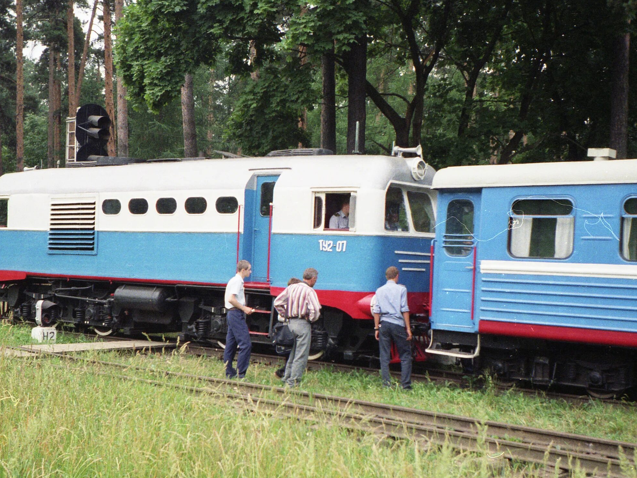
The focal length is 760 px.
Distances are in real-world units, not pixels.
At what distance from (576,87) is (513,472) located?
1506 centimetres

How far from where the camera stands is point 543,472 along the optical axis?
6455mm

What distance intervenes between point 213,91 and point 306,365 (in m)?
37.6

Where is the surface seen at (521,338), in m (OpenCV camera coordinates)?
(2.89, 1.42, 10.82)

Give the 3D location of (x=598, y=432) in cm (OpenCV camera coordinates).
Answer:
(318, 220, 863)

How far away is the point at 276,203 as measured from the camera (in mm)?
12721

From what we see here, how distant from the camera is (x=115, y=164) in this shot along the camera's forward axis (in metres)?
16.0

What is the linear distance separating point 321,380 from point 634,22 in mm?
11572

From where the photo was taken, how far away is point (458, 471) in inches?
193

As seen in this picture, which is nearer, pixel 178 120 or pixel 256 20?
pixel 256 20

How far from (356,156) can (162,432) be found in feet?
23.7

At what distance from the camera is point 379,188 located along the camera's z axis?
11.8 m

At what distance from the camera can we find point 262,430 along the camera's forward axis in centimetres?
648

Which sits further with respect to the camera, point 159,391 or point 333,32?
point 333,32

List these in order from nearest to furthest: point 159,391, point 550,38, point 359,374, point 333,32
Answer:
point 159,391 → point 359,374 → point 333,32 → point 550,38

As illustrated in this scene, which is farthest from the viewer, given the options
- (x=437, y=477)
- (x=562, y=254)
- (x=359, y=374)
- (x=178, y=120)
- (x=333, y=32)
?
(x=178, y=120)

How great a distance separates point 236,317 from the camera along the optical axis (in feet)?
35.5

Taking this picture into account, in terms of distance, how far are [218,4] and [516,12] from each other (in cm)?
787

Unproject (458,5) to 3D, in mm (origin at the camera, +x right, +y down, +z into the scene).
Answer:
(3884, -6504, 21327)

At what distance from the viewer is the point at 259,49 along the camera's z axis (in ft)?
64.6

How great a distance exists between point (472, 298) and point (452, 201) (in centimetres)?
150

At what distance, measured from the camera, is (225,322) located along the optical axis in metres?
13.7

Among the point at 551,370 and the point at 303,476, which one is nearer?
the point at 303,476
